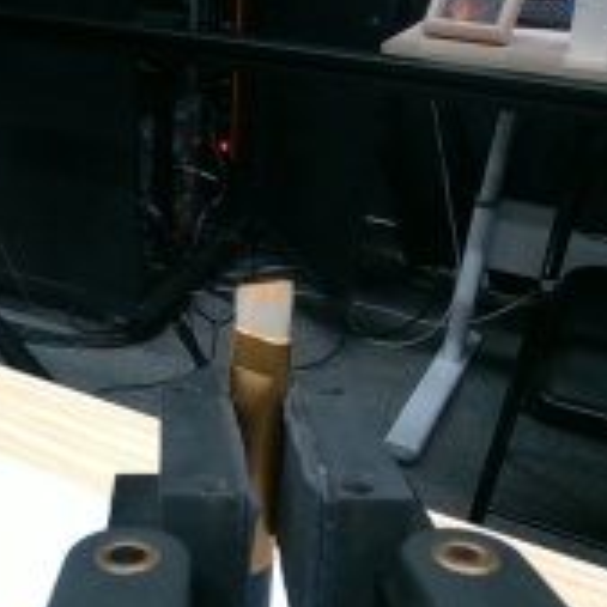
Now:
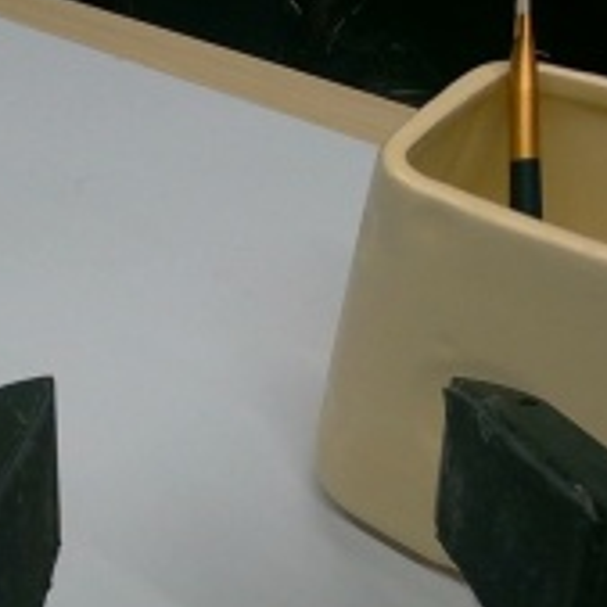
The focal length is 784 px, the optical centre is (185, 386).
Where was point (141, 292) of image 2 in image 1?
out of view
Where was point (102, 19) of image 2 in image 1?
out of view
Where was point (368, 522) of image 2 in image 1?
out of view
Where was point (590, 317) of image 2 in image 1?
out of view
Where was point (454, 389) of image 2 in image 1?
on the gripper
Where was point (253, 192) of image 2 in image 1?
[29, 601]
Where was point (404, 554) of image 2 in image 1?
out of view
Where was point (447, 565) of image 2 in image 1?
out of view
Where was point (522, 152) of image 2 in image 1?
out of view
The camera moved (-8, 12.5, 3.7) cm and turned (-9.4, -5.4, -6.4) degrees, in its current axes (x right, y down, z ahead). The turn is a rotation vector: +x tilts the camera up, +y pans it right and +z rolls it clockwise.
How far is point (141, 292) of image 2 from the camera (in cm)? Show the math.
Same point in image 1: out of view, so can't triangulate
Depth by eye: about 30.8 cm
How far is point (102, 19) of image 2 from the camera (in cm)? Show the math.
Same point in image 1: out of view, so can't triangulate
Depth by eye: about 57.5 cm
